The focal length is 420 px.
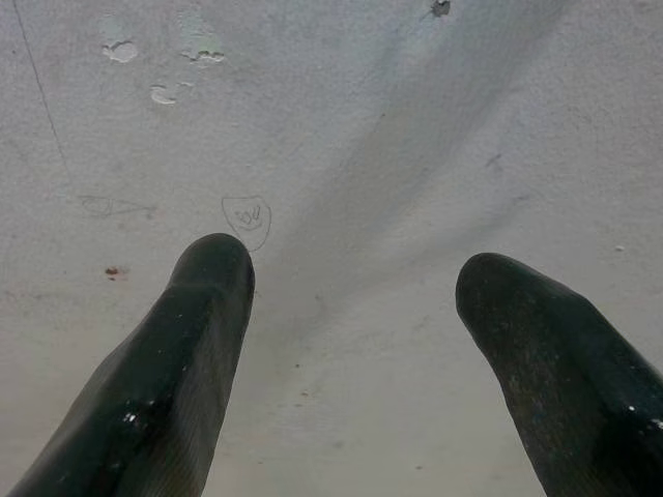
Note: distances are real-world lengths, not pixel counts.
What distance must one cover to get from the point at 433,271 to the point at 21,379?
1.170 ft

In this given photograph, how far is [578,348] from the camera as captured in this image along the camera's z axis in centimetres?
6.7

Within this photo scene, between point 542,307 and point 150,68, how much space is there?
0.679 ft

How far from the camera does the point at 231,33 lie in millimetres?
195

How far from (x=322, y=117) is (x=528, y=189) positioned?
12.2 cm

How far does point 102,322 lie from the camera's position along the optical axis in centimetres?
31.4

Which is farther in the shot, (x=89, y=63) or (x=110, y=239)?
(x=110, y=239)

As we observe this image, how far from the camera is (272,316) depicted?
306mm

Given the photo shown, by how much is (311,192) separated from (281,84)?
0.06m

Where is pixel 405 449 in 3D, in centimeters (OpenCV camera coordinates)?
(6.7, 19.3, 40.0)

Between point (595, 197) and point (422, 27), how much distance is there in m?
0.14

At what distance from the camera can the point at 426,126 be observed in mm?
218

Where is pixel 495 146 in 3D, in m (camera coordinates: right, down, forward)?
(0.085, -0.053, 0.223)

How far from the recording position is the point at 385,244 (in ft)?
0.87

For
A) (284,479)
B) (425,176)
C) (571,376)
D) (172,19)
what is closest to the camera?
(571,376)

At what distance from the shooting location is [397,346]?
0.32 m

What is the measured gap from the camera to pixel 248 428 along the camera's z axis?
1.272ft

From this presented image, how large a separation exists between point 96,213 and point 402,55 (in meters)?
0.20

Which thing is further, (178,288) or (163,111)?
(163,111)

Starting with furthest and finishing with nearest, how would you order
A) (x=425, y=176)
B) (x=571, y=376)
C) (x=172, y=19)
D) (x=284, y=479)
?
(x=284, y=479) > (x=425, y=176) > (x=172, y=19) > (x=571, y=376)

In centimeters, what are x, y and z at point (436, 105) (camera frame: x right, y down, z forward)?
(5.1, -7.1, 21.2)

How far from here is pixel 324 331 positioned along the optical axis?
31.3 cm

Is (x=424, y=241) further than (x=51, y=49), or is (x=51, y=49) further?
(x=424, y=241)
